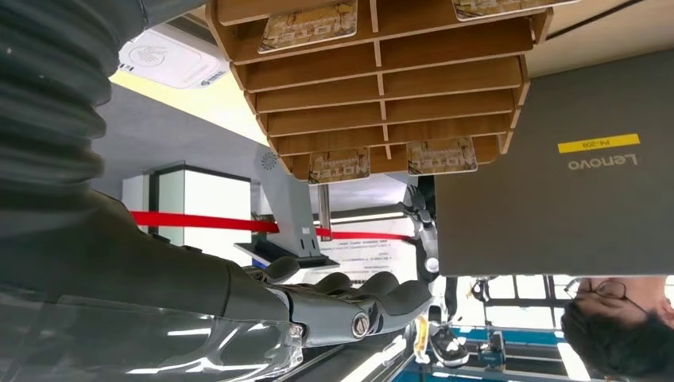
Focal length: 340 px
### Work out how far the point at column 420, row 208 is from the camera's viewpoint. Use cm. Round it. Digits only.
210

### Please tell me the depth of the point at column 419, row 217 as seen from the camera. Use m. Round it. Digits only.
2.08

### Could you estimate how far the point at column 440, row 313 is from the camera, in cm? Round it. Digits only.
196

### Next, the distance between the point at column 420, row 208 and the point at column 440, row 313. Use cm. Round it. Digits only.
63

